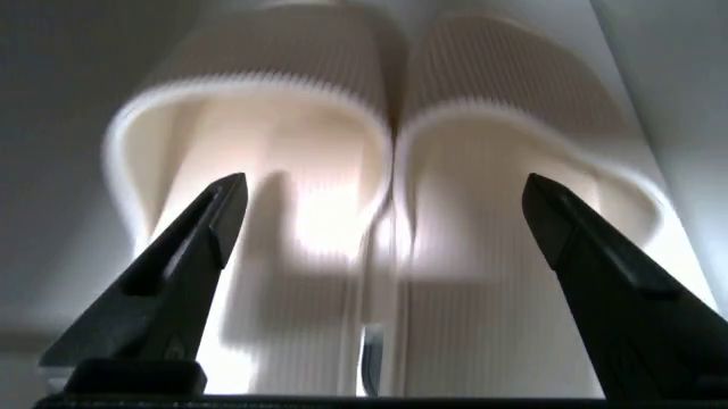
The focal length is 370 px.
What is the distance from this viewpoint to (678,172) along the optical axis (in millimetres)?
231

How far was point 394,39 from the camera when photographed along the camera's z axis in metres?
0.218
